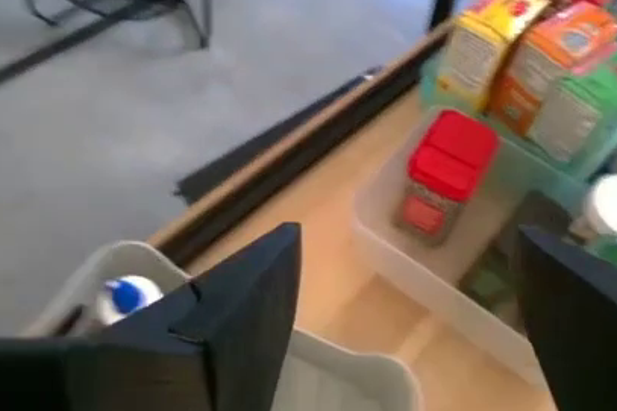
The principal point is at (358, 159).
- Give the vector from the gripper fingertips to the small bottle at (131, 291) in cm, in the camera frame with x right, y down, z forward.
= (-12.2, 4.6, 12.9)
